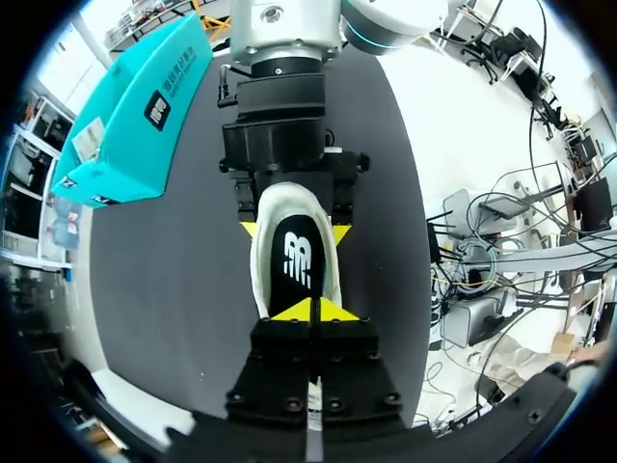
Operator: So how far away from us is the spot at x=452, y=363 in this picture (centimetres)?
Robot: 88.6
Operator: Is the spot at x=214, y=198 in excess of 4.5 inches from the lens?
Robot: Yep.
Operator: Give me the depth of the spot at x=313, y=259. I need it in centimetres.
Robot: 21.3
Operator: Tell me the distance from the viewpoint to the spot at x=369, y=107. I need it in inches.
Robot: 11.9
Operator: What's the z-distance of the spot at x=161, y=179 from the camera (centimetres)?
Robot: 25.6
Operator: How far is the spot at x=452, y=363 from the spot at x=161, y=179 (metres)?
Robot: 1.667
